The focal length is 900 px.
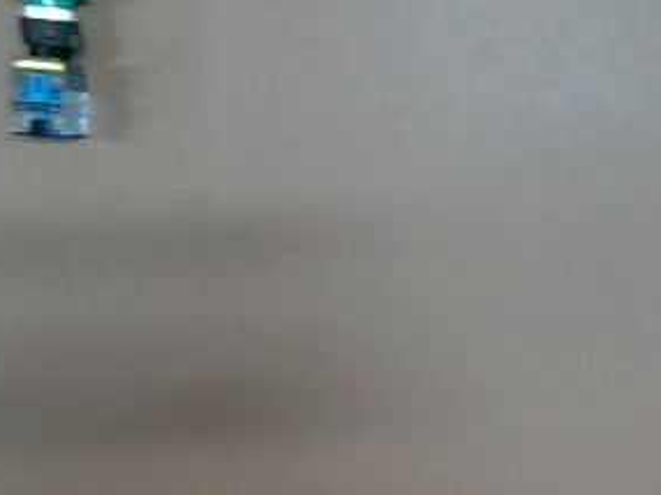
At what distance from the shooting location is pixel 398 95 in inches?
19.75

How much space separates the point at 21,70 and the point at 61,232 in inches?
3.66

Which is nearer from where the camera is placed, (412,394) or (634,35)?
(634,35)

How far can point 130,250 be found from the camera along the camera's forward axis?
20.45 inches

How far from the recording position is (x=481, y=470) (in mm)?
528

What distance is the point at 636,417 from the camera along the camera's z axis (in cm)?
51.9

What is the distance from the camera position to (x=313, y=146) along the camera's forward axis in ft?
1.665

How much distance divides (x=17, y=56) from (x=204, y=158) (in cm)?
11.4

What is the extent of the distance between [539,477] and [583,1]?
0.274m

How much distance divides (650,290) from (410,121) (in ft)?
0.555

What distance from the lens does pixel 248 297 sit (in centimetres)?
52.0

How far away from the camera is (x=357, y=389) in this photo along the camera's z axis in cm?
52.4

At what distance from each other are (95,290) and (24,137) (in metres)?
0.093

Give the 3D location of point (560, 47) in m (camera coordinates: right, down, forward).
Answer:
(0.126, -0.108, 0.494)

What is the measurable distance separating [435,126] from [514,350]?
13.7 centimetres

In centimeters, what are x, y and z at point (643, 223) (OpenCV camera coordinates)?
(17.9, -1.4, 50.4)

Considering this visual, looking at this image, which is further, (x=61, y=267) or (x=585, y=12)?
(x=61, y=267)

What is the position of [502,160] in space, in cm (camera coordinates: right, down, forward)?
(9.7, -4.8, 50.3)

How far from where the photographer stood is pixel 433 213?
0.509m

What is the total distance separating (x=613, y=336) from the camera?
0.513m
